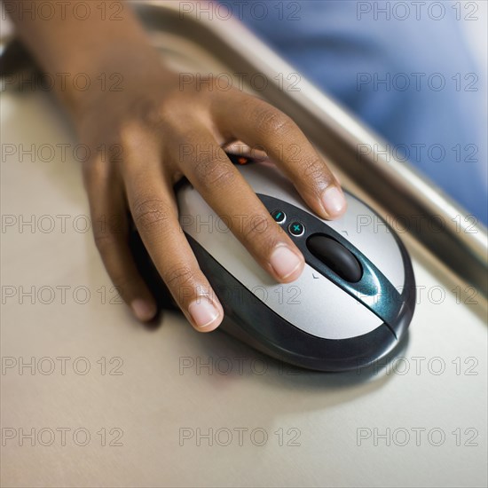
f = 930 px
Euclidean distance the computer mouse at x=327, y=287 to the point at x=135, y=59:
15.4 centimetres
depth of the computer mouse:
33.5 centimetres
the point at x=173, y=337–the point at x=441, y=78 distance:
22.8 centimetres
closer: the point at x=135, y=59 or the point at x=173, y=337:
the point at x=173, y=337
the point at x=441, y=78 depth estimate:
49.7 centimetres
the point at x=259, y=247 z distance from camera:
33.6 centimetres
